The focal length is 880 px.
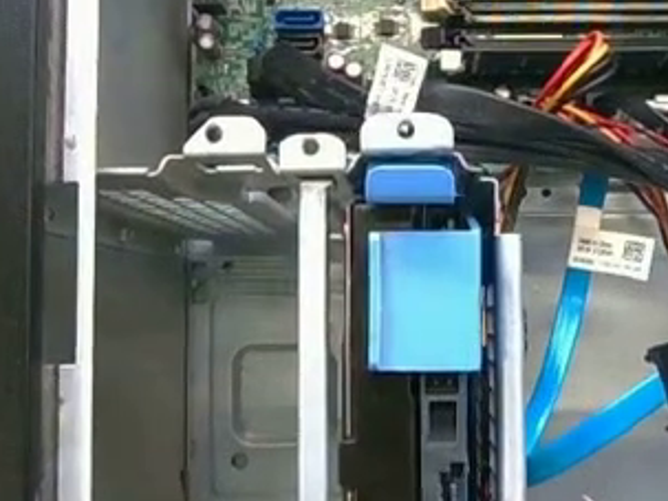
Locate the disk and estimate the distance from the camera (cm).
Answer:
(422,294), 16.3 cm

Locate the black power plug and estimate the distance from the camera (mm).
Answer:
(446,457), 166 mm

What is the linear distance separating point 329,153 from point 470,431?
2.34 inches

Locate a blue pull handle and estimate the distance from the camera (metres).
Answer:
[404,179], 0.161 metres

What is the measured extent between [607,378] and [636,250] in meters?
0.074

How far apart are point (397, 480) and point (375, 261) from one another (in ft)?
0.137

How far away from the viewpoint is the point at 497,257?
17.2 centimetres

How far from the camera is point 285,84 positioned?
0.855ft

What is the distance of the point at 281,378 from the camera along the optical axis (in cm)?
32.0

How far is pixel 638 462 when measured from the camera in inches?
12.17

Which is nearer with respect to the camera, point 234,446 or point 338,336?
point 338,336

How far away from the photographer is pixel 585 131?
0.231 meters

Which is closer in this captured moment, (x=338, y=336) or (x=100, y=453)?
(x=338, y=336)

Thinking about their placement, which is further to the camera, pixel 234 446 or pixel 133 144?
pixel 234 446

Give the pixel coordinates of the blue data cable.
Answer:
(556, 367)

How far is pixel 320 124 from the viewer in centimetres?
25.1

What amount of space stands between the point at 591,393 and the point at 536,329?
3.1 centimetres

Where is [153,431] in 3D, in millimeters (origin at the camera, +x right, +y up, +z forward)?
(-55, -55, 273)

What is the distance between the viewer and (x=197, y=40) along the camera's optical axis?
1.021 feet

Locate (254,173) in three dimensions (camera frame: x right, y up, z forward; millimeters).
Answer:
(-15, 15, 177)

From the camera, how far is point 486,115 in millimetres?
232
